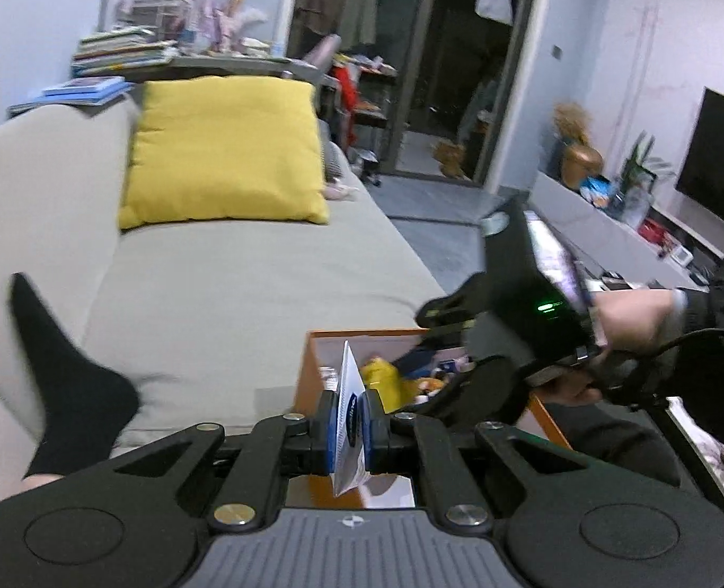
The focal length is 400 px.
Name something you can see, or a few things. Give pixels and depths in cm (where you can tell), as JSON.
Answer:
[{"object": "white tube", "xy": [350, 406]}, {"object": "box", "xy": [305, 375], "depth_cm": 36.2}, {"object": "yellow cushion", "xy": [223, 152], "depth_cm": 75.8}]

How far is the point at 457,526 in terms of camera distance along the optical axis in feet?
0.181

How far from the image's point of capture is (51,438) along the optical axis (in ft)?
0.896

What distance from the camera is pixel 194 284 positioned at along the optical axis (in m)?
0.579

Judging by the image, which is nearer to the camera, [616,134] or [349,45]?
[616,134]

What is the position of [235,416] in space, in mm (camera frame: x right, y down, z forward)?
(-138, 133, 400)

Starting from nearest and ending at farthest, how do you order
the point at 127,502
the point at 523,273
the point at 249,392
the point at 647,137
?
the point at 127,502
the point at 523,273
the point at 249,392
the point at 647,137

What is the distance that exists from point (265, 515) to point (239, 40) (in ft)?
7.401

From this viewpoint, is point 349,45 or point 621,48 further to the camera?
point 349,45

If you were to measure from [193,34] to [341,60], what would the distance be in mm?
709

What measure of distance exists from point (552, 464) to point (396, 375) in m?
0.242

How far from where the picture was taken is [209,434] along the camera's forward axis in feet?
0.283

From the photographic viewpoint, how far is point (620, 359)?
0.710ft

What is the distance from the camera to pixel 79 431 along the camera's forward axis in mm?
303

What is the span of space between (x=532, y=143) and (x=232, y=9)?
218.5 cm

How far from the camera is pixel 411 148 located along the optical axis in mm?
3227

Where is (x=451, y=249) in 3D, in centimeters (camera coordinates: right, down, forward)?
(42.1, -20.9, 181.7)

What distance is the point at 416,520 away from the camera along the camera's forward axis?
0.191 ft
